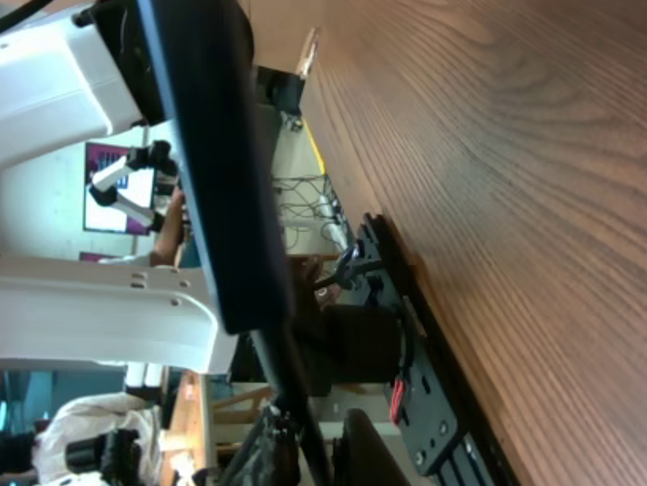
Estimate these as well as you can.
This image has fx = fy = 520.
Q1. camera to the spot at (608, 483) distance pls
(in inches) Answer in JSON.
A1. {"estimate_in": 10}

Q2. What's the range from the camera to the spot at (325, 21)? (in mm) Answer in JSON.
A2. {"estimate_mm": 783}

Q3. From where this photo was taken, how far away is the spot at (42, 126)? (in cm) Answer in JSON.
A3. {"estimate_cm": 25}

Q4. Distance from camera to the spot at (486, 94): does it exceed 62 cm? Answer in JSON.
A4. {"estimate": false}

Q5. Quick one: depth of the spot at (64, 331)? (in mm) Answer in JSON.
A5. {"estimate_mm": 313}

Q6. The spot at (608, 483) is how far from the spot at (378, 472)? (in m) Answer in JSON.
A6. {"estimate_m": 0.26}

